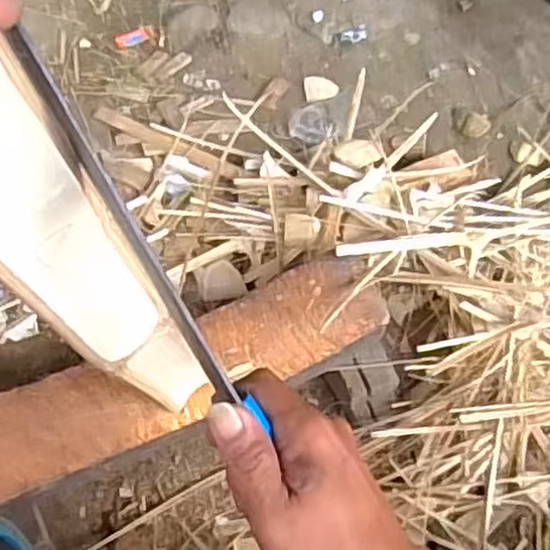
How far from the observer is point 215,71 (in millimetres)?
1104

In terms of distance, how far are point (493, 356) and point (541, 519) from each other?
0.582ft

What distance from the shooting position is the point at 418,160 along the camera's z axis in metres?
1.028

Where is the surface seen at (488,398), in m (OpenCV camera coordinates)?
(0.227, 0.132, 0.782)

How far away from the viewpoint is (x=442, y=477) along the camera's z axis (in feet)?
2.479

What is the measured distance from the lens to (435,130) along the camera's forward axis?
42.55 inches

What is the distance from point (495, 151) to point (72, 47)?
64.4cm

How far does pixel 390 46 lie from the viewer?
1143 millimetres

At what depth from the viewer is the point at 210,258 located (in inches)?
35.05

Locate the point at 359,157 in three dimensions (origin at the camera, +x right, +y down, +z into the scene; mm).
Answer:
(104, -145, 914)

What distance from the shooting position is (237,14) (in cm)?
114.6

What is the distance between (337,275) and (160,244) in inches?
10.38

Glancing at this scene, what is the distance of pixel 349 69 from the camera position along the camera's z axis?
112.4cm

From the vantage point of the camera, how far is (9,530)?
0.620 m

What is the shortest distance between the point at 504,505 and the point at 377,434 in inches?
6.26

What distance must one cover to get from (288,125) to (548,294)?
0.425 m

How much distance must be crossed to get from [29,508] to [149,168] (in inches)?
19.12

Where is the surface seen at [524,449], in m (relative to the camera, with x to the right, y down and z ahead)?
(0.267, 0.188, 0.785)
